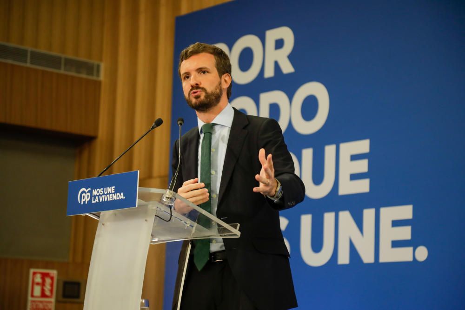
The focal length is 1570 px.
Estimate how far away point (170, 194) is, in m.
5.931
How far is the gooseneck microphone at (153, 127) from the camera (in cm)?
661.0
